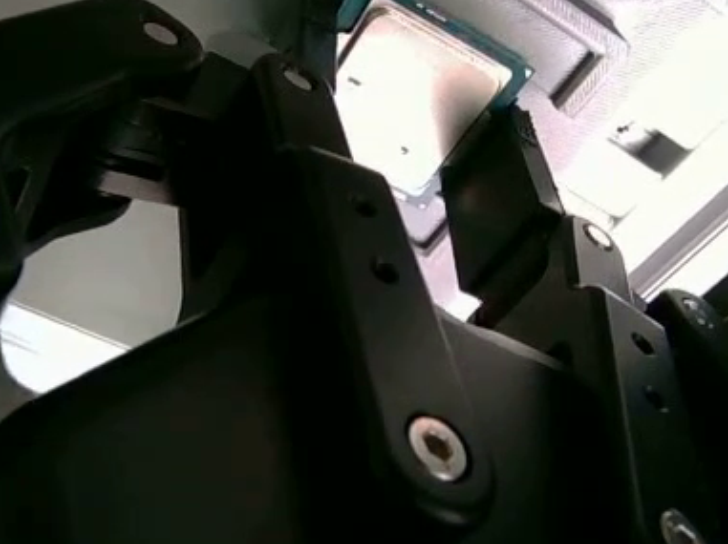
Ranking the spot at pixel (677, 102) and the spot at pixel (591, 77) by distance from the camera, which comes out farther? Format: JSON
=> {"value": "spot at pixel (677, 102)"}
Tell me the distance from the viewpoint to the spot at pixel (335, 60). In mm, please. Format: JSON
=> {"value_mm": 132}
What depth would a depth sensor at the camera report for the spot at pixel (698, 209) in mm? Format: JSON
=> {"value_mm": 187}
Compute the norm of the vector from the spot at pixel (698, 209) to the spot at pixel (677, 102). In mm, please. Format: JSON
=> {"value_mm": 32}
